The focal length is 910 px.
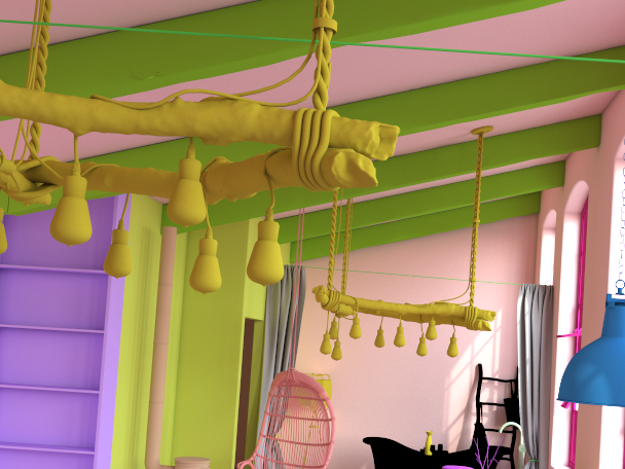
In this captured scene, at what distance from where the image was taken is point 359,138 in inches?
90.3

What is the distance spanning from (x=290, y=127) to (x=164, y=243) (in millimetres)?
5834

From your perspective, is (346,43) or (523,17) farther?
(523,17)

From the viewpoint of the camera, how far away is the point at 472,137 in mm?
8181

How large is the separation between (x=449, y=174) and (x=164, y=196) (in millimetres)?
5376

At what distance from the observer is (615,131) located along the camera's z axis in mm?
7561

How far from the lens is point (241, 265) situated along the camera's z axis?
9.40m

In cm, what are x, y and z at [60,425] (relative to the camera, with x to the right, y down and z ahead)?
(-202, 154, 740)

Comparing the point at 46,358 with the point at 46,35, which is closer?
the point at 46,35

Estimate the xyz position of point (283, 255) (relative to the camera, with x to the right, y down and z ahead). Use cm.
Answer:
(-38, 28, 1189)

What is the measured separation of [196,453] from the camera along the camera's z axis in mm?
9205

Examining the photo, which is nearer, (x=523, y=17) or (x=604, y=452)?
(x=523, y=17)

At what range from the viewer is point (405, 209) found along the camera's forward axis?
33.9ft

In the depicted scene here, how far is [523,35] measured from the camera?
564 cm

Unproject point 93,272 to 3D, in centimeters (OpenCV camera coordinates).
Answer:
(-172, 30, 729)

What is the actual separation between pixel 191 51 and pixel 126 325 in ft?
12.3

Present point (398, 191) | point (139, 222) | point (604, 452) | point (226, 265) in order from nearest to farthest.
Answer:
point (604, 452) < point (139, 222) < point (226, 265) < point (398, 191)

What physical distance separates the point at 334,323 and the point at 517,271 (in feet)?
14.5

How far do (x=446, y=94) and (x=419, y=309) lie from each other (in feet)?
6.90

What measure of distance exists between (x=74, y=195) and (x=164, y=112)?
12.1 inches

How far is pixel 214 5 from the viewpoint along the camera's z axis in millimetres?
4408

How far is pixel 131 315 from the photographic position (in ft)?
25.5

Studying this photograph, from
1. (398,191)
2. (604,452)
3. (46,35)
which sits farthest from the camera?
(398,191)
